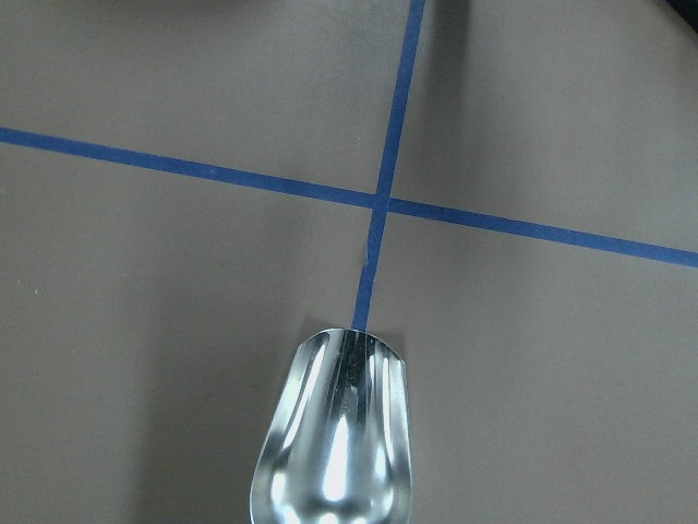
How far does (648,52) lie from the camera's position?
355 mm

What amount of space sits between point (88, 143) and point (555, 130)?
0.322 meters

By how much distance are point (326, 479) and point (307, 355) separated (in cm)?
7.6

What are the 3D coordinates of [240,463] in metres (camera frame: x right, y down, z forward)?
(-0.074, 0.136, 0.337)

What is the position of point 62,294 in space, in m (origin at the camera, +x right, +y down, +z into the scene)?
(-0.194, 0.023, 0.339)

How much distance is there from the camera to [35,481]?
333mm

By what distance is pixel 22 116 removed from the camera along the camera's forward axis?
344 mm

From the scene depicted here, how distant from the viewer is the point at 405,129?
349 millimetres

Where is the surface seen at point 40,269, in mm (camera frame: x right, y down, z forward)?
(-209, 6, 340)

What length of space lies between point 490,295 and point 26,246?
317 millimetres

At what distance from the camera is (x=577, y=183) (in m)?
0.350

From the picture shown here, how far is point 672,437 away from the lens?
1.130 ft

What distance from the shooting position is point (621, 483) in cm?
34.2

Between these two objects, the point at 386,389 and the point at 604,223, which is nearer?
the point at 386,389

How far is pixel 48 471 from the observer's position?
334 millimetres

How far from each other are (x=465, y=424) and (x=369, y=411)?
0.233ft

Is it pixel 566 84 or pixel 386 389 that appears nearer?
pixel 386 389

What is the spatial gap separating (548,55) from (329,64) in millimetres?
153

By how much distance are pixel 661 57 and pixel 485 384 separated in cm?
26.2

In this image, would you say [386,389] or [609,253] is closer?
[386,389]

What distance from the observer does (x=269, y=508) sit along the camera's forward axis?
0.997ft
